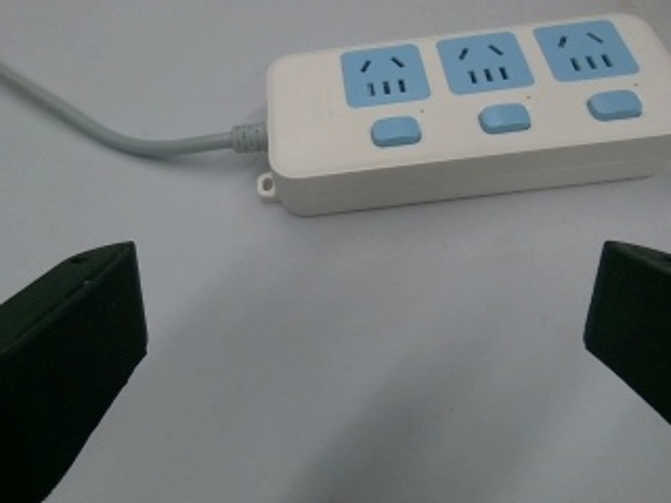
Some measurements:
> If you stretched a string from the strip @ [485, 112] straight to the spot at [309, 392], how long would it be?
That's roughly 12.4 cm.
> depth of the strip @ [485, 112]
Looks like 17.5 cm.
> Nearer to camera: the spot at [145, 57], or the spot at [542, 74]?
The spot at [542, 74] is in front.
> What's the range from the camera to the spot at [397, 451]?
About 15.0 cm from the camera.
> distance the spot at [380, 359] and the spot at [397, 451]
Just about 3.1 cm.
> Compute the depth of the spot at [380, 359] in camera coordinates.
It's 16.5 cm away.
